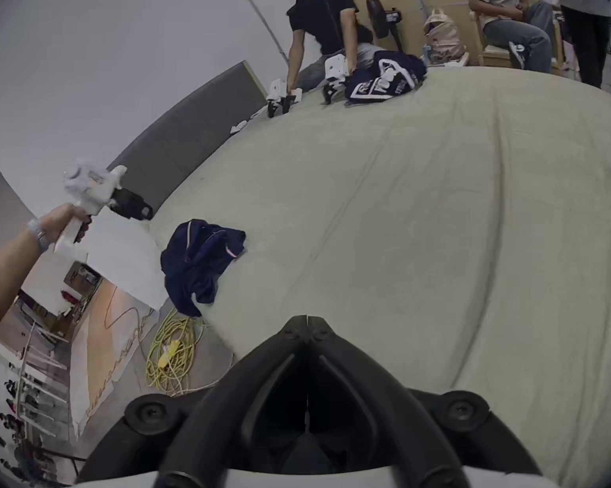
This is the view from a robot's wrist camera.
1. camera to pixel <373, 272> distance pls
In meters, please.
0.309 meters.
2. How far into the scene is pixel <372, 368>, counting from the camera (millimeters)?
69 millimeters.
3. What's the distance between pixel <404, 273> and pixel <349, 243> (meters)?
0.105 meters.
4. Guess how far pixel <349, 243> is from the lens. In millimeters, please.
357 millimeters.
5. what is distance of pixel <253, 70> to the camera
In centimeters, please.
122.0 centimeters.
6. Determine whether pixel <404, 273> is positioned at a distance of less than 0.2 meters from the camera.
No.
